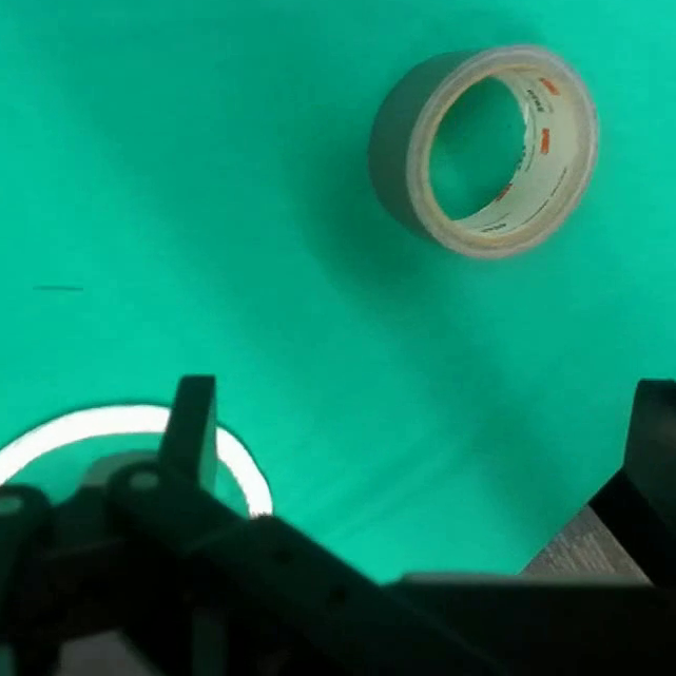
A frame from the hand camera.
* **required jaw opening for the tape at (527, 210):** 107 millimetres
